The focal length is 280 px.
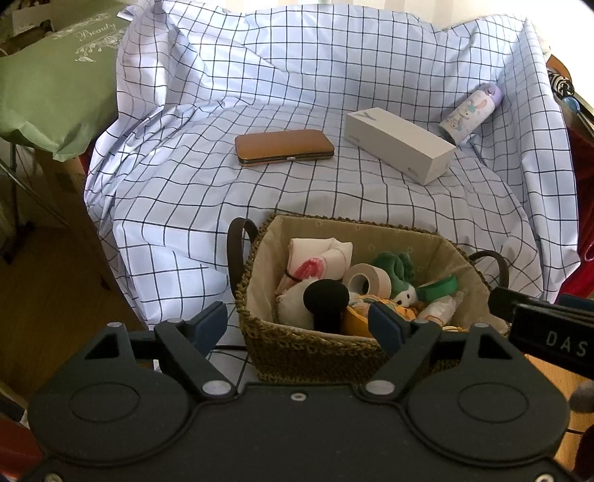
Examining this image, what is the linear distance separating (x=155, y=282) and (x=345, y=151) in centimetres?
35.8

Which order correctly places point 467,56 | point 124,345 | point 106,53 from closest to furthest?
point 124,345, point 106,53, point 467,56

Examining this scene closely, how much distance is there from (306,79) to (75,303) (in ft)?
3.63

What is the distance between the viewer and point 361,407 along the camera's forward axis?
0.173 feet

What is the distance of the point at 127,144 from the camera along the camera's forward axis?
0.37 meters

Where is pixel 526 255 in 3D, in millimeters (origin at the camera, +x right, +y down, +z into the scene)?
(318, 19, 293)

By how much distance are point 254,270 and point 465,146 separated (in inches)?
21.97

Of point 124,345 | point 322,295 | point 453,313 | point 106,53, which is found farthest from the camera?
point 106,53

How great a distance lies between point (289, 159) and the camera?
1.311 feet

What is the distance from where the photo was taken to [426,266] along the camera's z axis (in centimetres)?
32.5

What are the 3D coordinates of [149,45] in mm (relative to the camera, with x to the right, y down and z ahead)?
(-294, -383, 379)

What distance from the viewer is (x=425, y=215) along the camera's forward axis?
1.084ft

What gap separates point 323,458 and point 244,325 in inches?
5.45

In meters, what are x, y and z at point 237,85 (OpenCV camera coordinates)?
(-0.142, -0.357, 0.550)

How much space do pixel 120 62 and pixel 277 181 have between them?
1.182 feet

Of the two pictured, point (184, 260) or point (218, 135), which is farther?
point (218, 135)

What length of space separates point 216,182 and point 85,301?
0.89m

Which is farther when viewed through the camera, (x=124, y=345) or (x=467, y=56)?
(x=467, y=56)

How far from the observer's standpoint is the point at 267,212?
32.2cm

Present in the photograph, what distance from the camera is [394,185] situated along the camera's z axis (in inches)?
14.52

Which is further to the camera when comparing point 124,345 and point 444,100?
point 444,100

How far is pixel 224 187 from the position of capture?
35.4 cm

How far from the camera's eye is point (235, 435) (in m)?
0.04
